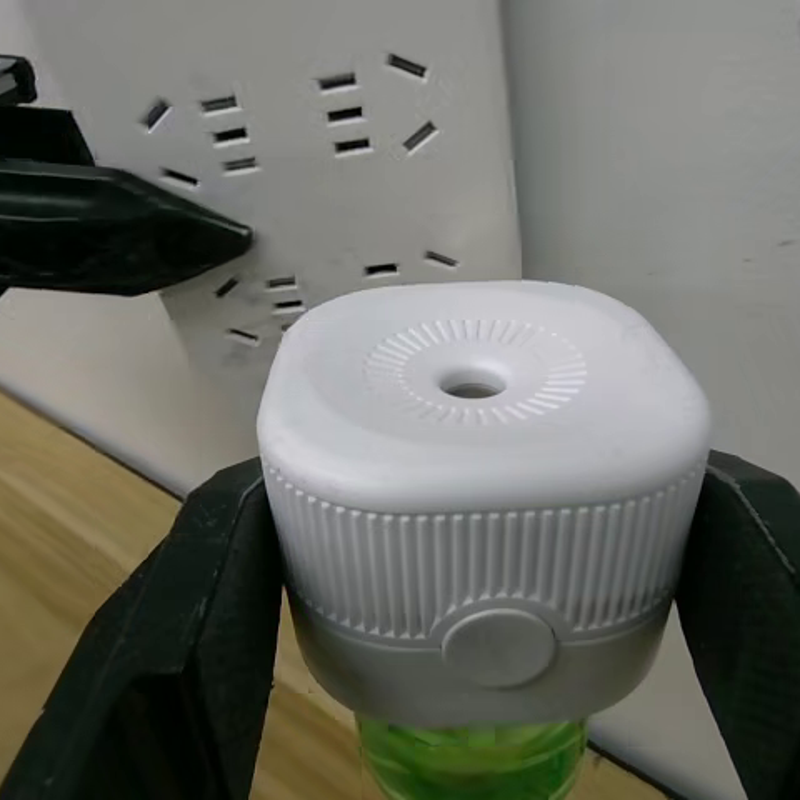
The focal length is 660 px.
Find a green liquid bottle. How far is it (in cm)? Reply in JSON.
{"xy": [472, 764], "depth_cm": 9.0}
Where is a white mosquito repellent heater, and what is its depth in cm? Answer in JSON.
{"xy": [482, 417], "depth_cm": 7.7}
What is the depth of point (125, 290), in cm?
15.5
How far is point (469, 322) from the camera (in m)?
0.102
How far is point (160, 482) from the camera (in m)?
0.507
